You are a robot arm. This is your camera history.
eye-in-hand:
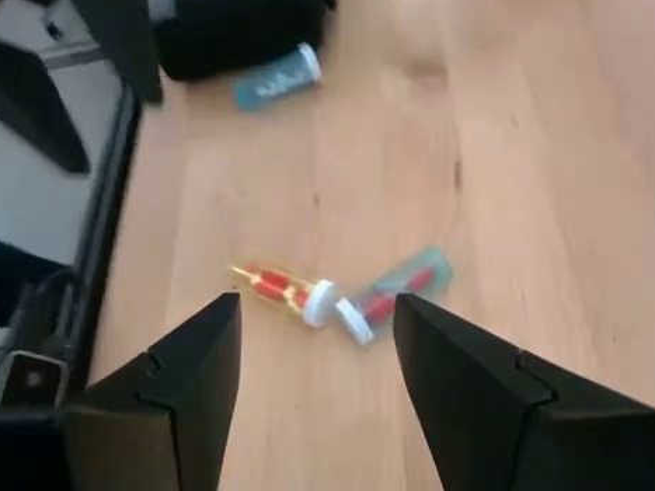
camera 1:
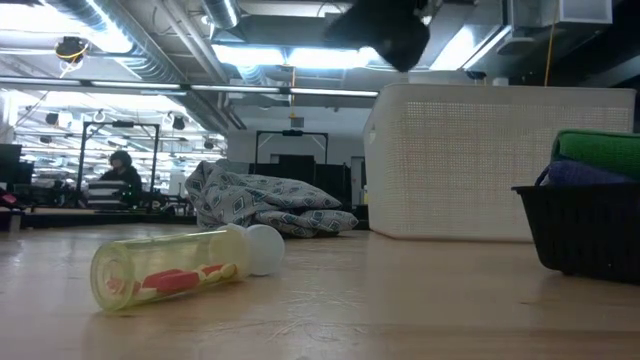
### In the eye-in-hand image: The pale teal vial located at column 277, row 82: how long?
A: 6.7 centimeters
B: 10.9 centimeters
A

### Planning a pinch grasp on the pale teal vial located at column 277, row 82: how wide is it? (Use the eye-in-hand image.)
2.6 centimeters

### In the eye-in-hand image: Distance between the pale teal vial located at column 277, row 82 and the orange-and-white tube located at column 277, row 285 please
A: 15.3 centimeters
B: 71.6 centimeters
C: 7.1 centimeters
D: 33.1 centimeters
A

